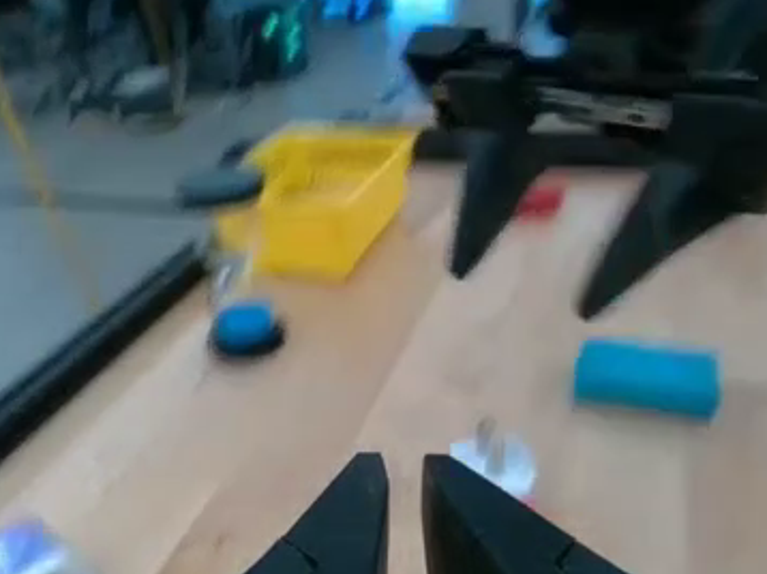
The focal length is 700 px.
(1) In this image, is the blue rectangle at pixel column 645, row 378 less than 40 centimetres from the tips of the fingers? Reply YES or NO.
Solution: YES
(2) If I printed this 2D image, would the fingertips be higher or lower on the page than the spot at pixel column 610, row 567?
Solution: higher
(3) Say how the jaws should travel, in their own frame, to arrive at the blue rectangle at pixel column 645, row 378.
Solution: 13.1 centimetres to the right, 6.2 centimetres down, 19.9 centimetres forward
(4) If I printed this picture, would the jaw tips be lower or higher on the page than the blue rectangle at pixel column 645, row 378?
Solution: lower
